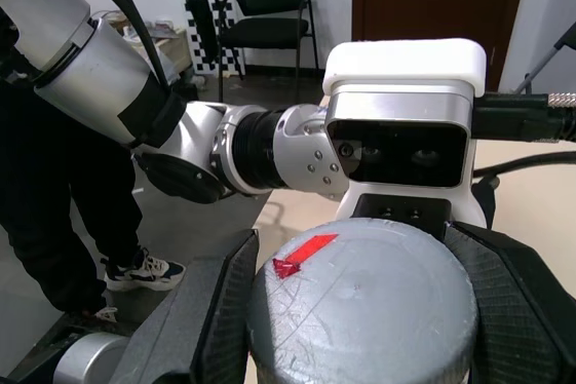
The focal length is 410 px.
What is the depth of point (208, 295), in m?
0.070
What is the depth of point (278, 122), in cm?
25.9
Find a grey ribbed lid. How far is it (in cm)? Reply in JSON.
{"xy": [359, 305], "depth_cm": 7.6}
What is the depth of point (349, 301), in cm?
7.6
